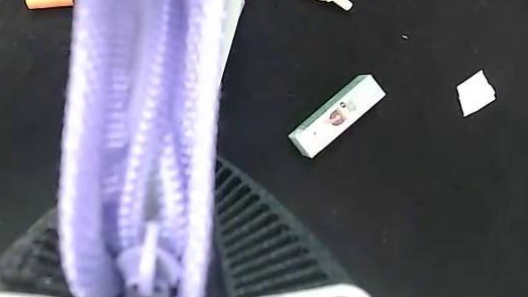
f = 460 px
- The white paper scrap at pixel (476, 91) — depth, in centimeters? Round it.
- ~29 centimeters.
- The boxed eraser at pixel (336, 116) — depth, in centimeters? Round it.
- ~28 centimeters.
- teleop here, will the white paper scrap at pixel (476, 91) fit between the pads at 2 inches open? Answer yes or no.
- Yes.
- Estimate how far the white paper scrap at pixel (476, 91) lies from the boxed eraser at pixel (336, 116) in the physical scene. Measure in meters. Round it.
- ~0.10 meters.
